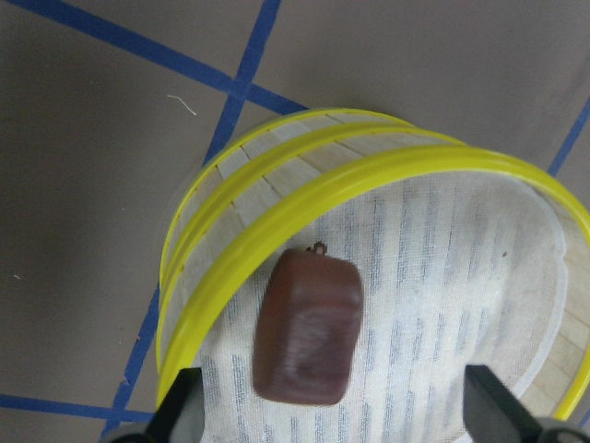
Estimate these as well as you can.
The spot at [541, 115] sits 31.0 cm from the camera.
From the look of it, the spot at [100, 267] is 26.1 cm from the camera.
The spot at [26, 295] appears at a camera distance of 25.5 cm.
